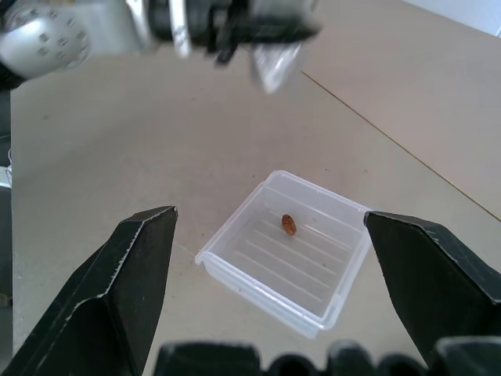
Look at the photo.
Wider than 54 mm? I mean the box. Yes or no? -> yes
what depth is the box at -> 266 mm
